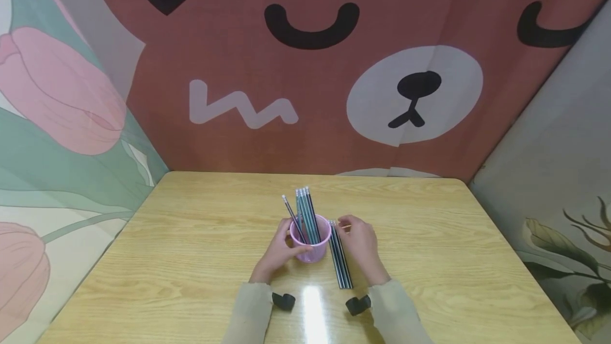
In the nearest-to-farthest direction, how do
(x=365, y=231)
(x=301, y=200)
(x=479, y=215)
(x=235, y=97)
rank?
(x=365, y=231)
(x=301, y=200)
(x=235, y=97)
(x=479, y=215)

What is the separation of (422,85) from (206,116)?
55.2cm

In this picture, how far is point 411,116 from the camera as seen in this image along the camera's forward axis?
23.85 inches

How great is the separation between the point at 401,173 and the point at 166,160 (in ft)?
2.593

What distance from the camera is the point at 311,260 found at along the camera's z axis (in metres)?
0.543

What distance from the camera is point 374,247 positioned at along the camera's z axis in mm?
450

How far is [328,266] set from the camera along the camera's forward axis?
53.6 cm

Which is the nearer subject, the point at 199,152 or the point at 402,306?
the point at 402,306

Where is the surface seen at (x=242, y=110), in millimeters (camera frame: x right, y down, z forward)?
(-166, -180, 605)

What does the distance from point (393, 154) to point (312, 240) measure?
0.387 metres

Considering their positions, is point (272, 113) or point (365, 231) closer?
point (365, 231)

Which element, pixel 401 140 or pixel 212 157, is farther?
pixel 212 157

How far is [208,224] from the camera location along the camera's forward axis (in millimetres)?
612

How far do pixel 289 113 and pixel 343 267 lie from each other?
440mm

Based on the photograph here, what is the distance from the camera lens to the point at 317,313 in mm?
455

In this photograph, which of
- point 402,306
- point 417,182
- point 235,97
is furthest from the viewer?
point 417,182

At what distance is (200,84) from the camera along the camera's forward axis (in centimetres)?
56.1

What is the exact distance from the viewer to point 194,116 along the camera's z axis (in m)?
0.617

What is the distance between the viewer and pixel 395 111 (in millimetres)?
601

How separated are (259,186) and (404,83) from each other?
51.2 cm

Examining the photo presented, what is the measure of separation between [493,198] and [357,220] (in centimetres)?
46.5

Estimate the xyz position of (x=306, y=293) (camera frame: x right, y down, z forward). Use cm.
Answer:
(0.2, 28.2, 47.6)

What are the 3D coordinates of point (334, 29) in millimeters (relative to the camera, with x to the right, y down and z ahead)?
(58, -323, 469)
